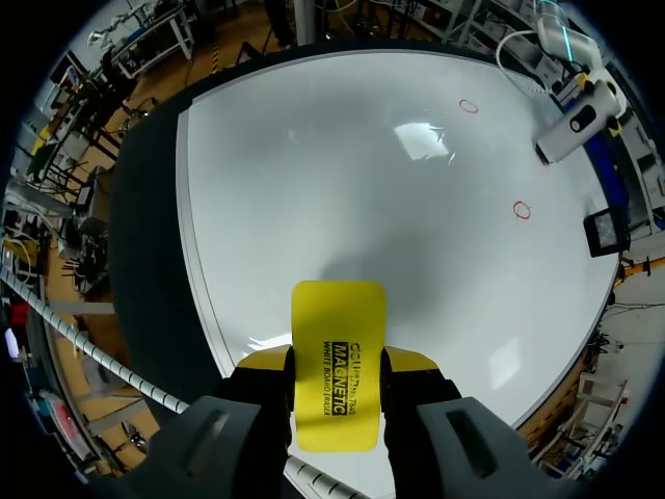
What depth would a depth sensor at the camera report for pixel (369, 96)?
0.208 m
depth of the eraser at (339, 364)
0.098 m
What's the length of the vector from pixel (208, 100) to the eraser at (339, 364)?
0.340 m
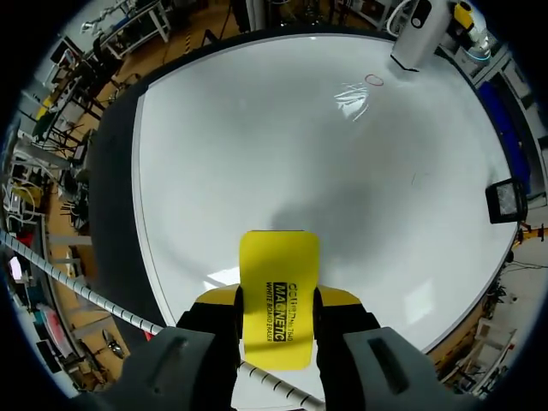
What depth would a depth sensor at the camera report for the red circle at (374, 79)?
0.195 m
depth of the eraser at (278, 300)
0.094 m
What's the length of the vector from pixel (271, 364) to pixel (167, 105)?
0.328 m
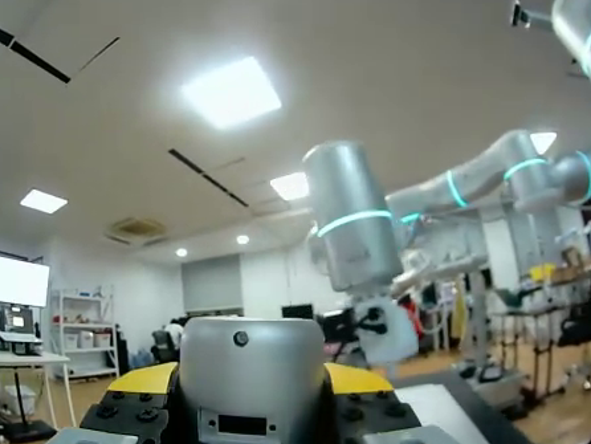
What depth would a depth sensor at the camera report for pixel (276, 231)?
4.950 m
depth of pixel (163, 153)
2.522 m
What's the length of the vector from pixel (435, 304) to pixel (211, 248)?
4.324 m
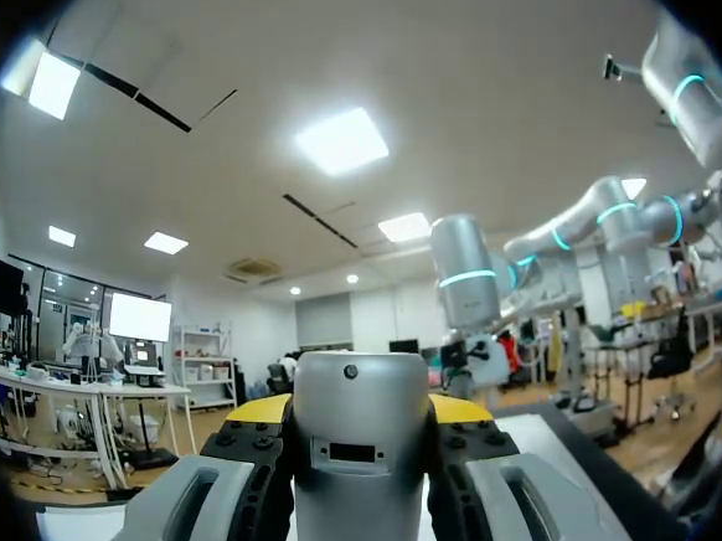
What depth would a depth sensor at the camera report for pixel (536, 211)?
3.160 m
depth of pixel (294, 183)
2.469 m
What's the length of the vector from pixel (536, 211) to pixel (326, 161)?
3.027 m
